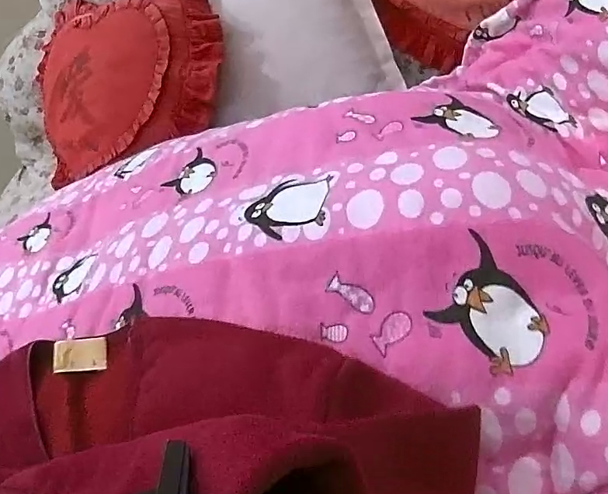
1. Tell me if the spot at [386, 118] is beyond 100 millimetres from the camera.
Yes
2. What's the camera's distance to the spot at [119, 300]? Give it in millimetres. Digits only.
272
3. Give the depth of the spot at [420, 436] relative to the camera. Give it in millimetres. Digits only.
144
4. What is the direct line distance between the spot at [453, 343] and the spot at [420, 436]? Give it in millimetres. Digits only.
53
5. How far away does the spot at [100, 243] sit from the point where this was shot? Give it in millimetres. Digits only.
349
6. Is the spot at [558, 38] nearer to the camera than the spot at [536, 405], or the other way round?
spot at [536, 405]
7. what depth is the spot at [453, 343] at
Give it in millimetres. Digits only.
187
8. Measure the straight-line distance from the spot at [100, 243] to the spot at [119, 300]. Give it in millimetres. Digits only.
97
